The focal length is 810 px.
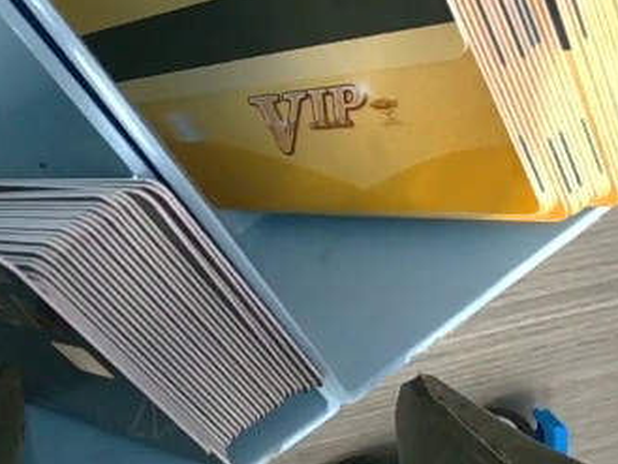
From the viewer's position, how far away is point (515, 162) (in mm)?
136

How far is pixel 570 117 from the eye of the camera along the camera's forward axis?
0.14m

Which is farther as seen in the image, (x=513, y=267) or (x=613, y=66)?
(x=513, y=267)

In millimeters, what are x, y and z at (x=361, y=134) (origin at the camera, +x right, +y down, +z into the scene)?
(9, -17, 149)

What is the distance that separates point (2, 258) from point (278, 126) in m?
0.06

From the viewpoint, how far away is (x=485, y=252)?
6.36 inches

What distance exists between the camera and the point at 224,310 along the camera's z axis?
13.2 centimetres

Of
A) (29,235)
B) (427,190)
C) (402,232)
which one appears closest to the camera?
(29,235)

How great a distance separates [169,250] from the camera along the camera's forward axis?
12.4cm

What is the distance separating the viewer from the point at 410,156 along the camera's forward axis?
14.7 cm

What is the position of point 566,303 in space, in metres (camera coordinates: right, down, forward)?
(0.084, 0.024, 0.277)

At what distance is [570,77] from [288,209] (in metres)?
0.07

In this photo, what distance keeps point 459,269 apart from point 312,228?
38 millimetres

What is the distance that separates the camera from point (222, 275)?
130 mm

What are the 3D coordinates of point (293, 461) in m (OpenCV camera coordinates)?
(-0.005, 0.076, 0.265)

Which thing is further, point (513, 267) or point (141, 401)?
point (513, 267)

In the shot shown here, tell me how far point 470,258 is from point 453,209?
0.051 feet

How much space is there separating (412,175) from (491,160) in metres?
0.02

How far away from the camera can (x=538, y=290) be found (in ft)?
0.88

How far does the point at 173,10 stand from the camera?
152 millimetres

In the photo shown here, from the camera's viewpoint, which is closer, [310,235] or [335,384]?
[335,384]

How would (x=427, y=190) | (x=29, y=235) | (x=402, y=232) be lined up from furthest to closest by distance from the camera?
(x=402, y=232), (x=427, y=190), (x=29, y=235)

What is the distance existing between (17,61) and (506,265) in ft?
0.36
